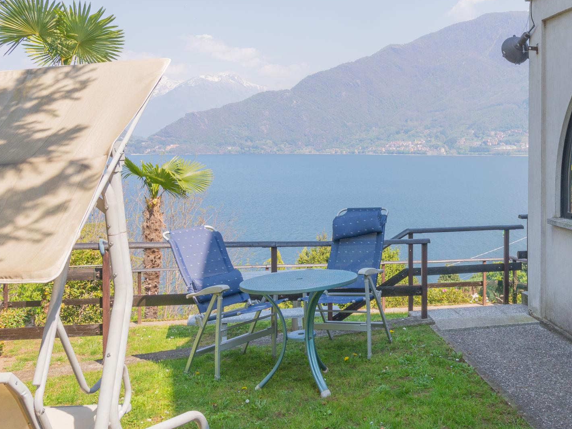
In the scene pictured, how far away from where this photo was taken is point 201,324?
435 cm

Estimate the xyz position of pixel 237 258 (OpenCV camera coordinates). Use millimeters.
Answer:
(-2426, 2251, 28306)

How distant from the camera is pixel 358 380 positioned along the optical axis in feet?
12.5

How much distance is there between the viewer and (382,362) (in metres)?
4.18

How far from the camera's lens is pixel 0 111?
2.26m

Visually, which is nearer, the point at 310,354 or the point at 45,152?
the point at 45,152

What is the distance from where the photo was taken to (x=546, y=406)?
3.16 meters

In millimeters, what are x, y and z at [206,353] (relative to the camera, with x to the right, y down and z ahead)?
(-658, 1157, 4680)

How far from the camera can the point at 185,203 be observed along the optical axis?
18.8 metres

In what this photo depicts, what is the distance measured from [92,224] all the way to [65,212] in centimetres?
1201

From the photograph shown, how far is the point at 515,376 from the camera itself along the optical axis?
3651 mm

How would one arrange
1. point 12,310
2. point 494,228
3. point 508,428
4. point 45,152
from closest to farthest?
point 45,152 → point 508,428 → point 494,228 → point 12,310

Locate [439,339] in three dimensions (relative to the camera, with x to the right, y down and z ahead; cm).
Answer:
(131, 106, 460)

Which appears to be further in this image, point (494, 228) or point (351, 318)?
point (351, 318)

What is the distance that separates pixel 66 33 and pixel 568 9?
5892 millimetres

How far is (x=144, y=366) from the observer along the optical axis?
4.48 metres

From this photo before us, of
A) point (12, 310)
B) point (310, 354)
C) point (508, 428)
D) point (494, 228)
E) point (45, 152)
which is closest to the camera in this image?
point (45, 152)

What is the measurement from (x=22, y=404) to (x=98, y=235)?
1315cm

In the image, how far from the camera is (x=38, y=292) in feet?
25.9

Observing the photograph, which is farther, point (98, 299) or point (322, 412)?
point (98, 299)

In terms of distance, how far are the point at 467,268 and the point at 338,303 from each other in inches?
77.8

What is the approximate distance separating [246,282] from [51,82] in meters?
2.18

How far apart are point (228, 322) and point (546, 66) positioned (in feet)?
12.1
